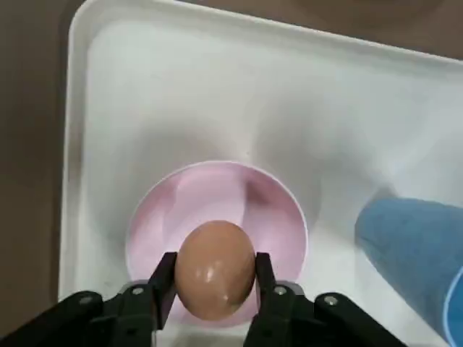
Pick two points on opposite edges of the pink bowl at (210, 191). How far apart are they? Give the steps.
True size ≈ 12.4 cm
Edges: (131, 220), (305, 221)
Size in the image = sqrt((305 - 131)^2 + (221 - 220)^2) = 174 px
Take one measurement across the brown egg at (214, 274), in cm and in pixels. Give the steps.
True size ≈ 4.8 cm
Edges: (214, 220), (214, 321)
Size in the image = 321 - 220 = 101 px
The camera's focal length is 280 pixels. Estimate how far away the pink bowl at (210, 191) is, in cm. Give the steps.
Depth = focal length * true size / size in the image = 280 * 12.4 / 174 = 20.0 cm
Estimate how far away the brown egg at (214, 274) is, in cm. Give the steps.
Depth = focal length * true size / size in the image = 280 * 4.8 / 101 = 13.3 cm
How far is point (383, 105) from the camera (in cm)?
22.6
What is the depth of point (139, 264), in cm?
19.8
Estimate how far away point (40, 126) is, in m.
0.200
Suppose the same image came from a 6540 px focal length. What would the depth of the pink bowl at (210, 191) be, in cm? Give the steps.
Depth = focal length * true size / size in the image = 6540 * 12.4 / 174 = 466.1 cm
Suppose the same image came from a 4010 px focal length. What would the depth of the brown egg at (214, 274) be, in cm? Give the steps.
Depth = focal length * true size / size in the image = 4010 * 4.8 / 101 = 190.6 cm
